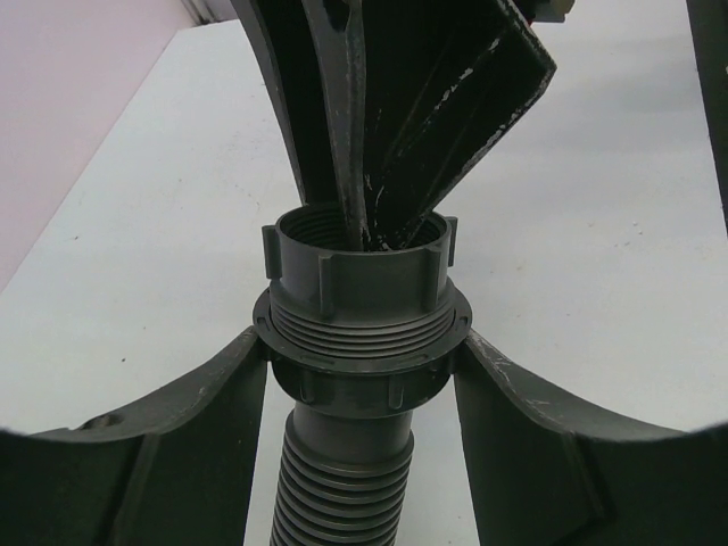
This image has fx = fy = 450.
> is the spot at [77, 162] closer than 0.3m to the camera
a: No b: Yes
a
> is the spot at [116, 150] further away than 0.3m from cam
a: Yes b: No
a
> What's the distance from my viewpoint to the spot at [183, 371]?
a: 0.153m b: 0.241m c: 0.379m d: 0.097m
c
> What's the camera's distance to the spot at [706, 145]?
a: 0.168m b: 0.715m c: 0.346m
c
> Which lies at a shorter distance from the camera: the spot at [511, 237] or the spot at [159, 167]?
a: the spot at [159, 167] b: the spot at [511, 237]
b
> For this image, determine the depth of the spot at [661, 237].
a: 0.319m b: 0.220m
a
